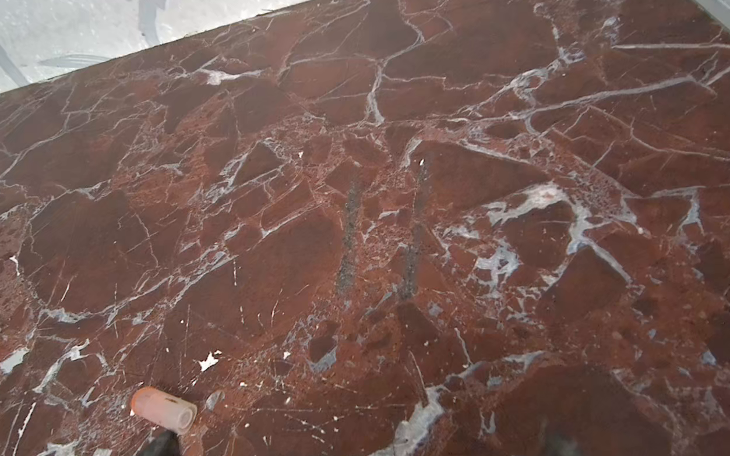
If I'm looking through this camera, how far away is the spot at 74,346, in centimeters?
27.2 cm
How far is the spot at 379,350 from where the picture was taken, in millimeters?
229 mm
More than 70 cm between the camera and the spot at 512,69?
No
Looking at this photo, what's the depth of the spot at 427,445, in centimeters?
19.9 cm
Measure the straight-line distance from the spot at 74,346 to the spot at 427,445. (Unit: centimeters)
24.9 cm
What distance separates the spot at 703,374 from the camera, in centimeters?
19.3 cm
